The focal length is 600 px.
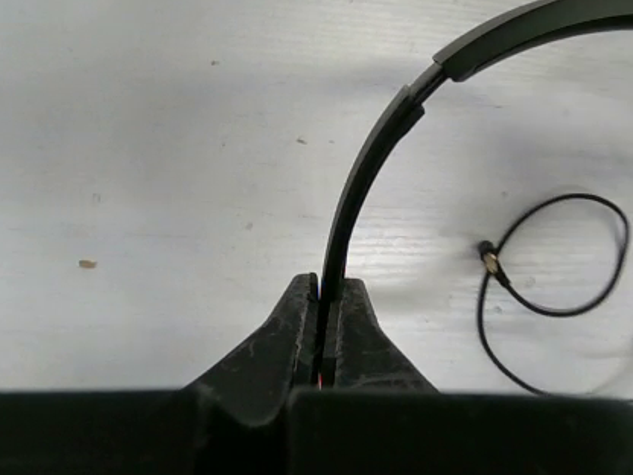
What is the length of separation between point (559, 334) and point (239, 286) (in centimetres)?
15.5

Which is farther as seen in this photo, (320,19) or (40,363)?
(40,363)

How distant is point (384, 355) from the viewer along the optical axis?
0.307 ft

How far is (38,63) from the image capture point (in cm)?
23.5

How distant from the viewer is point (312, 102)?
0.811 feet

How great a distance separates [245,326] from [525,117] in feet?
0.507

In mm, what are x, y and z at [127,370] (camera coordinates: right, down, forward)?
(-84, 59, 272)

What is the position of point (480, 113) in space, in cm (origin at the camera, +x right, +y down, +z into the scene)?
(7.1, -5.4, 25.4)

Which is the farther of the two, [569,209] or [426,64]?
[569,209]

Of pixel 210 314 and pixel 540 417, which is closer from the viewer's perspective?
pixel 540 417

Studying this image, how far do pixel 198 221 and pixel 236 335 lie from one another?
0.180ft

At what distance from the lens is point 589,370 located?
0.958ft

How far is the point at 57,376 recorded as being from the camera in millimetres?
270

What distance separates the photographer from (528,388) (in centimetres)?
29.2

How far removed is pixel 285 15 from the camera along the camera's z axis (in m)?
0.237

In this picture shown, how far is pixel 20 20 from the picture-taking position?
0.231m

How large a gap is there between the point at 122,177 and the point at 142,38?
0.056m

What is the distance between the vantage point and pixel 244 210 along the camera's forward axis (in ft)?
0.843

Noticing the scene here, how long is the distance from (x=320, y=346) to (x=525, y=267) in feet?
0.649

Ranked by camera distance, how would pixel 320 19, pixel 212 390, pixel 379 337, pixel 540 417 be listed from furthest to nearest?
pixel 320 19, pixel 379 337, pixel 212 390, pixel 540 417

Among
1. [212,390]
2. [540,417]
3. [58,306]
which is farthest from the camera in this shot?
[58,306]

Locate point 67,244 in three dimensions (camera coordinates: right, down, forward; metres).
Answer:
(-0.103, 0.003, 0.255)

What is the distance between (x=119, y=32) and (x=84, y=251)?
0.297ft
